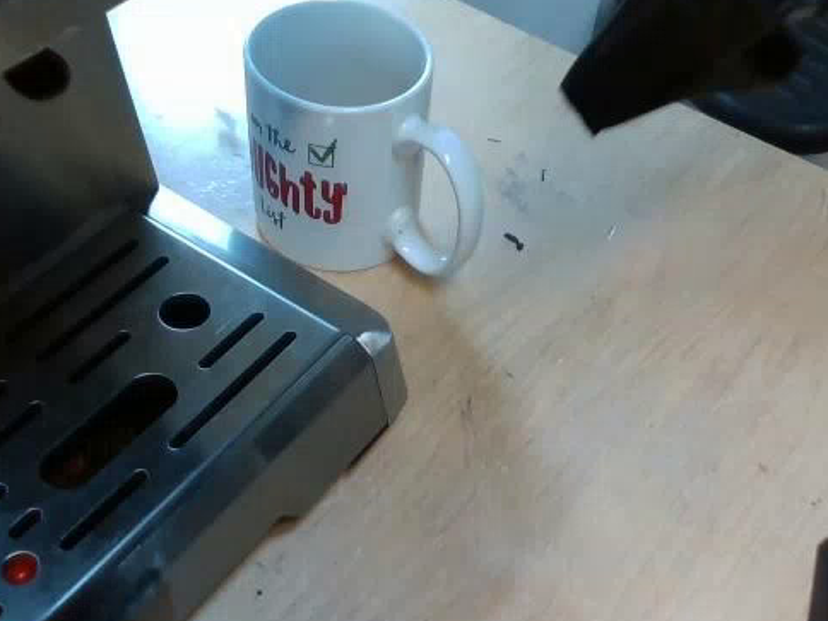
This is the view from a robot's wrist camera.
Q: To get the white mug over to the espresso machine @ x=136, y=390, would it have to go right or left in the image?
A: left
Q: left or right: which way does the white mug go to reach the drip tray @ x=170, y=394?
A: left
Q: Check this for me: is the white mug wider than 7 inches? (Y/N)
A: N
